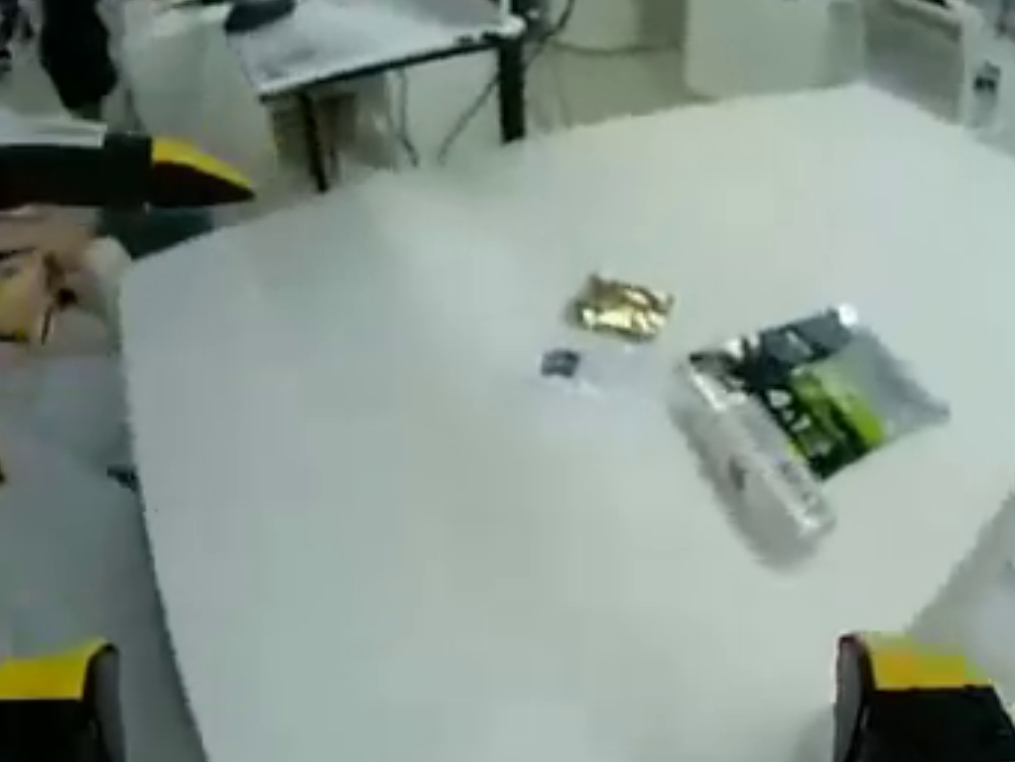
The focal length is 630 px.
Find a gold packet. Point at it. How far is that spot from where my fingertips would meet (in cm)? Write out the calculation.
Where the fingertips would meet: pixel (529, 631), depth ~ 12.8 cm
Gold packet: pixel (611, 308), depth ~ 42.6 cm
Forward = object depth - fingertip depth = 42.6 - 12.8 = 29.8 cm
Right of the fingertips ~ 8.1 cm
Down from the fingertips ~ -10.0 cm
Distance = sqrt(forward**2 + right**2 + down**2) = sqrt(29.8**2 + 8.1**2 + (-10.0)**2) = 32.5 cm
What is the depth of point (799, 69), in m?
2.13
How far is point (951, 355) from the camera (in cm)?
37.5
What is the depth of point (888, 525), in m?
0.28
